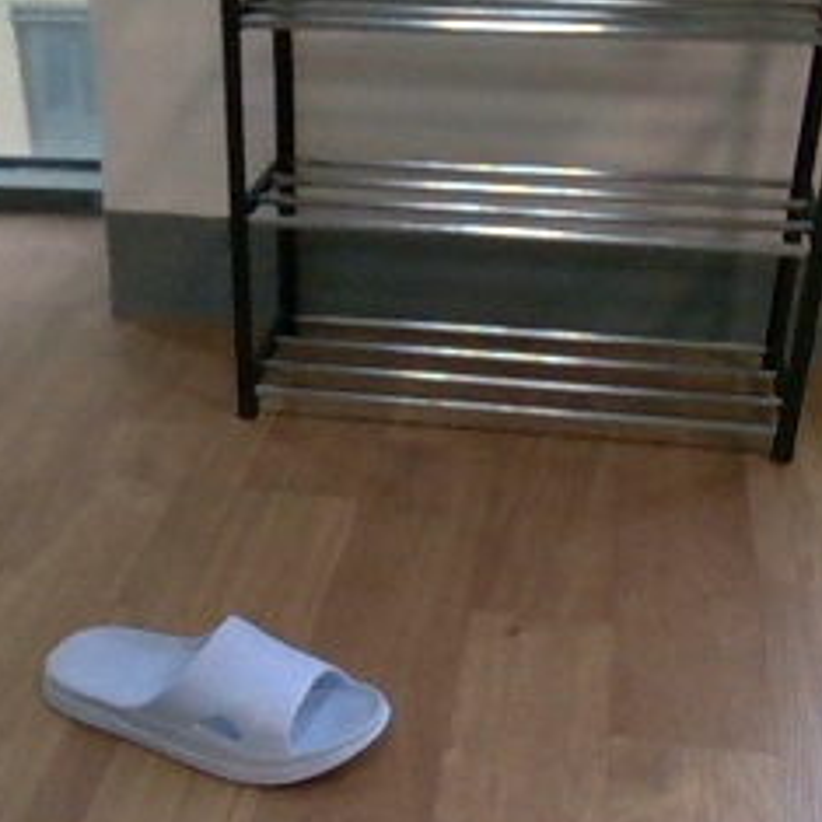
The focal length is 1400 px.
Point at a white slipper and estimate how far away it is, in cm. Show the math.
Location: (236, 704)
Opposite edges: (187, 764), (244, 625)
Size in pixels = √((244 - 187)² + (764 - 625)²) = 150 px
Physical size ≈ 10.0 cm
Distance from the camera = focal length · physical size / size in pixels = 1400 · 10.0 / 150 = 93.3 cm
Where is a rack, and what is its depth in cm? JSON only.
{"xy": [547, 372], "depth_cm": 144.6}
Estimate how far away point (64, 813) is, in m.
0.88
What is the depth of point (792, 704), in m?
0.97
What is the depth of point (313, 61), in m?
1.40
